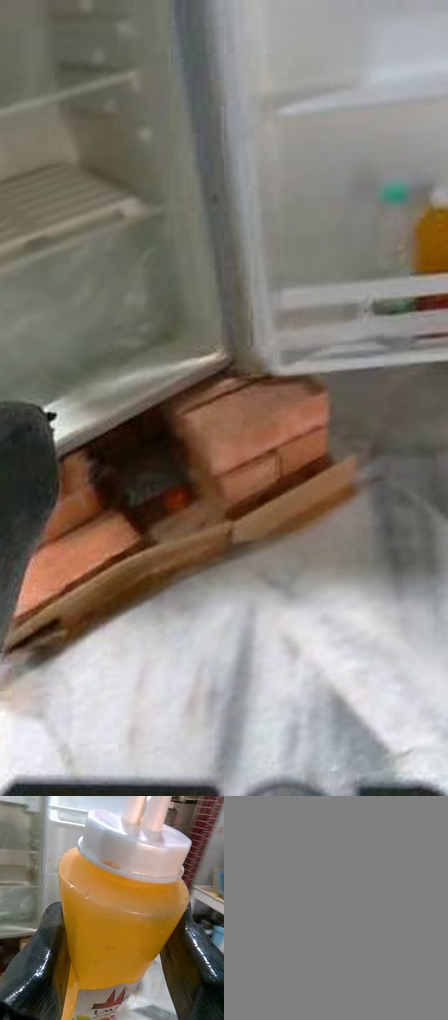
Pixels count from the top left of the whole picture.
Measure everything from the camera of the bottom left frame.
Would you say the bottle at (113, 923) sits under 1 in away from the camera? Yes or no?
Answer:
No.
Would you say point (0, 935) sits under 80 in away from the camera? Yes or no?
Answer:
Yes.
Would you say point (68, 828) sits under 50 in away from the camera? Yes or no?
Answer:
Yes.
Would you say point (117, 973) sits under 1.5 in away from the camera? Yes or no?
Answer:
No.
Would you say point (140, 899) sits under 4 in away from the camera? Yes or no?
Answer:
Yes.
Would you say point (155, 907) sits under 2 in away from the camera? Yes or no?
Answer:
No.
